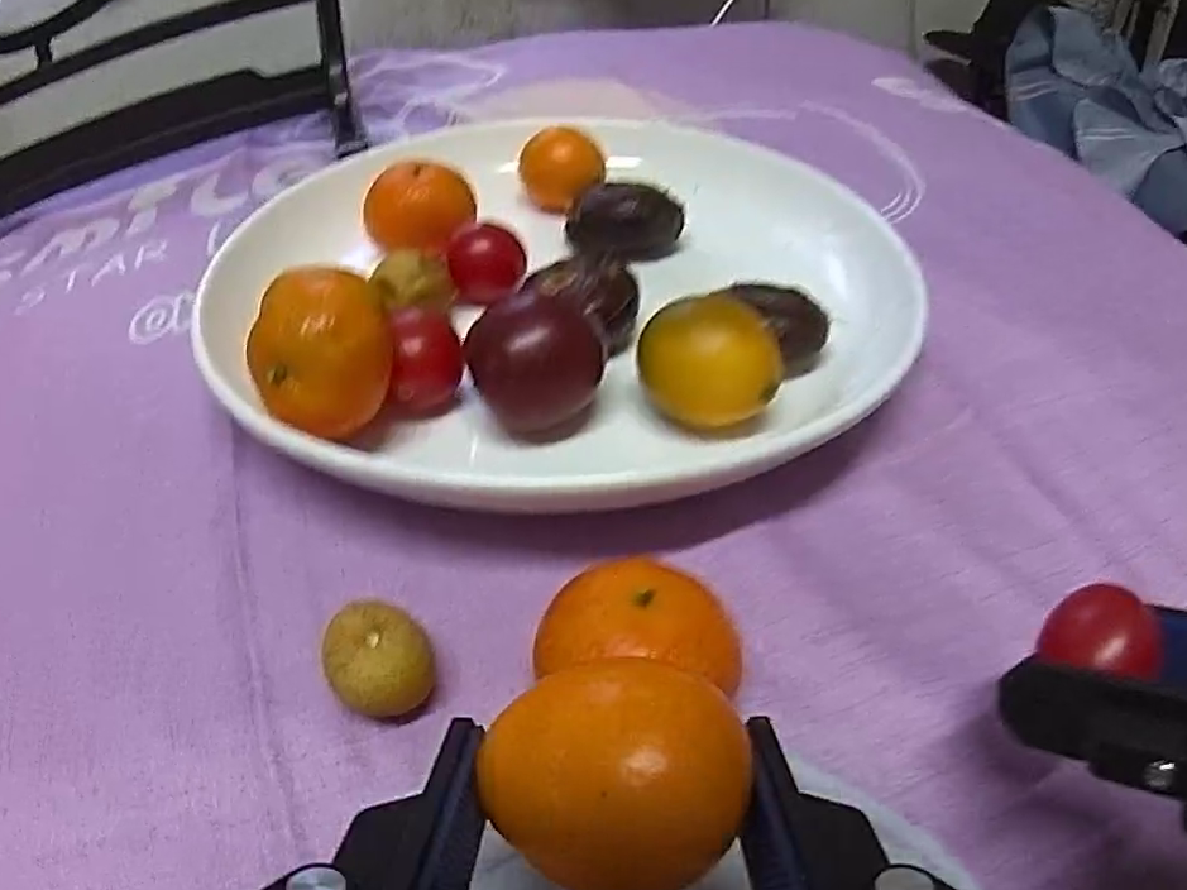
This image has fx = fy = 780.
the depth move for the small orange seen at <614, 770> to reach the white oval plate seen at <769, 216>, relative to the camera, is farther
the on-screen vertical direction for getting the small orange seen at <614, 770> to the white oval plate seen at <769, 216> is up
